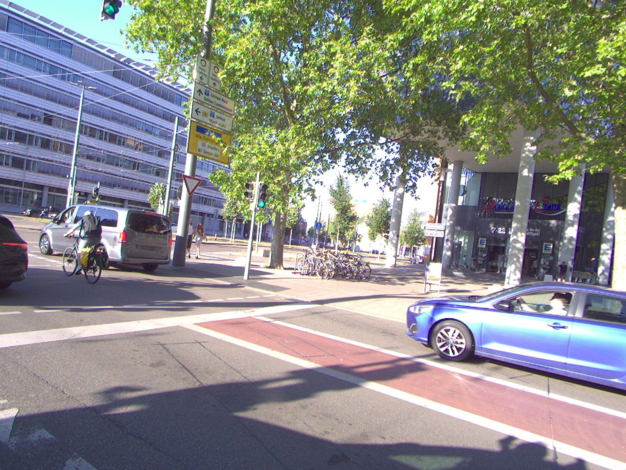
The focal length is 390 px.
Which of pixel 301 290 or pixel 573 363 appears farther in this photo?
pixel 301 290

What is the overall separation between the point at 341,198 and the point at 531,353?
3278 centimetres

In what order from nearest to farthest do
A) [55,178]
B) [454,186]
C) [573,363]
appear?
[573,363], [454,186], [55,178]

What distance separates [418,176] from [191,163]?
60.3m

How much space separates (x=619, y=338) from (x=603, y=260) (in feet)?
110

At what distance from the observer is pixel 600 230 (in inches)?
1313

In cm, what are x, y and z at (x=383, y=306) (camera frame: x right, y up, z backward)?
(196, -191, -1079)

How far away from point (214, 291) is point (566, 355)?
792cm

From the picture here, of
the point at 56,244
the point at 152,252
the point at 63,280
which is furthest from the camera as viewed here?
the point at 56,244

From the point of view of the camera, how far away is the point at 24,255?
6.35 meters

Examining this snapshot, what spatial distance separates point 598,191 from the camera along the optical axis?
3739 centimetres

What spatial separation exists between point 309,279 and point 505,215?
96.1 ft

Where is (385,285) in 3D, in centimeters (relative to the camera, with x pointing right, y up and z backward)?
(326, -219, -1737)

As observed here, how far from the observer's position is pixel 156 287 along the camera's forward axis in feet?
31.9

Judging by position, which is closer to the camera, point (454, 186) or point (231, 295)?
point (231, 295)

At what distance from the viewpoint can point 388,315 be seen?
9.75 metres

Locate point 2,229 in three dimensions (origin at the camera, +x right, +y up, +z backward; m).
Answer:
(-5.07, 0.08, -6.21)

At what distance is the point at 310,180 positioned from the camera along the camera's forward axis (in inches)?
638

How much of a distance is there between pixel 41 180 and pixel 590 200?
66.3 m

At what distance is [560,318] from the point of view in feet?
18.3

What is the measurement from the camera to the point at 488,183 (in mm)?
39852

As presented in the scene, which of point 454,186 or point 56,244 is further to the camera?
point 454,186

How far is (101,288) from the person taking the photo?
850 cm
